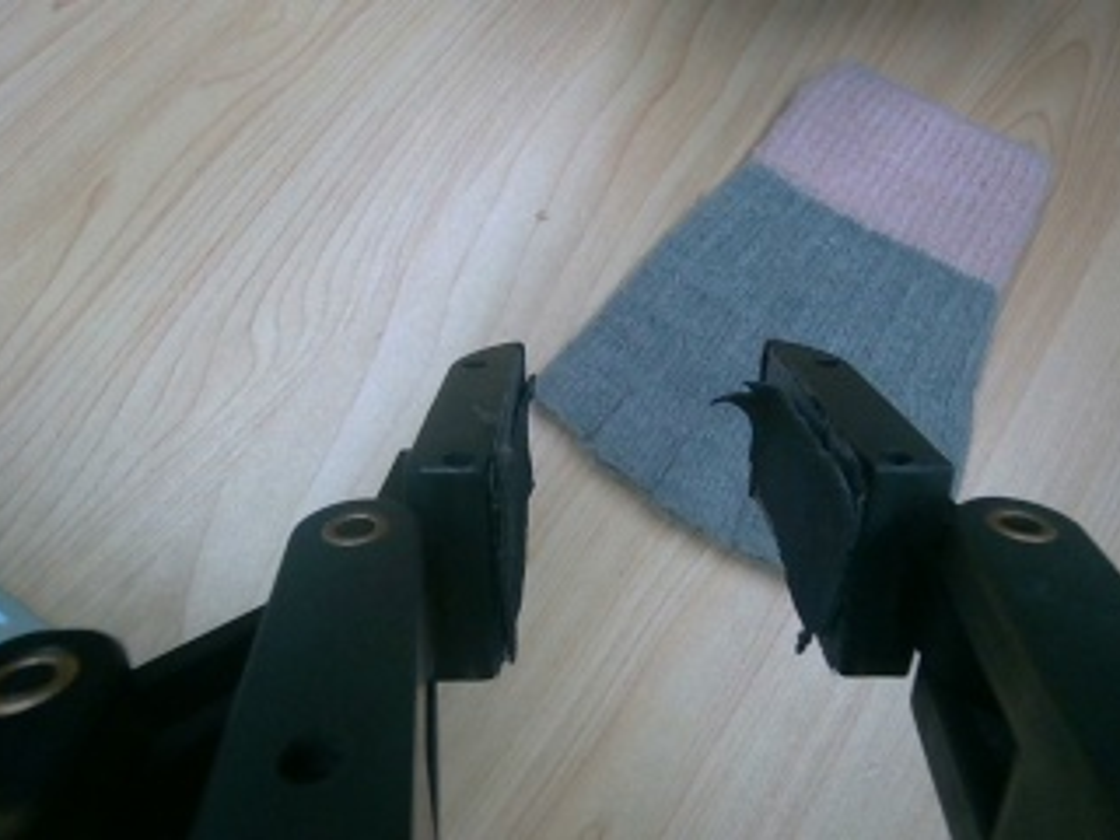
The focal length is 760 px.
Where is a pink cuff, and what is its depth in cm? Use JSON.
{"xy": [915, 169], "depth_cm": 24.3}
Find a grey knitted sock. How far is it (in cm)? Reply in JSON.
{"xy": [845, 253], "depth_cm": 23.2}
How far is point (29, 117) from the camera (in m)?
0.244
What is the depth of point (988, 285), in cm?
23.3
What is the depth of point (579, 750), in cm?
19.3
